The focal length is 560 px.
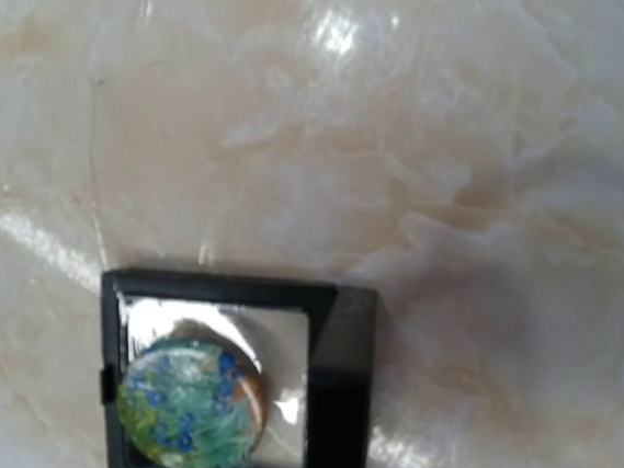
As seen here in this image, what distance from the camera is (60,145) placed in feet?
0.543

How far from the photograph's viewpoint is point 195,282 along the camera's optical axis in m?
0.156

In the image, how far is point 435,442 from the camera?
0.518 feet

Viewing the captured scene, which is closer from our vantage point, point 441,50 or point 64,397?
point 441,50

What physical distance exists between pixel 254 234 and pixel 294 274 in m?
0.016

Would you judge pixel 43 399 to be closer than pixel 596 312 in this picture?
No

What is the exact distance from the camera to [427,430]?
6.22 inches

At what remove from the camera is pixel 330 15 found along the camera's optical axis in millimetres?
150

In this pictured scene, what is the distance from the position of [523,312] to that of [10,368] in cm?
16.8

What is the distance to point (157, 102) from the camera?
0.160 meters

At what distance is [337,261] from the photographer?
0.514 ft

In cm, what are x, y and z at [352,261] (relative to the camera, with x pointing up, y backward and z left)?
(-0.8, -15.6, -1.1)

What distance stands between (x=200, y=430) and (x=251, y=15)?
11.9cm

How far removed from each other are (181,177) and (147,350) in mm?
51

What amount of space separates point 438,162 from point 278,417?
87mm

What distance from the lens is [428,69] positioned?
0.148m

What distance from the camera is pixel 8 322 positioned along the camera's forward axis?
175 mm

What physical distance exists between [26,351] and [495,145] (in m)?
0.162

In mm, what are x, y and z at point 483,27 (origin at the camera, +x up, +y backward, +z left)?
(56, -144, -47)

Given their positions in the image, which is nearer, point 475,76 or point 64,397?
point 475,76

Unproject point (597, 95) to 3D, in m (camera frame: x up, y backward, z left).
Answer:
(0.038, -0.142, -0.078)
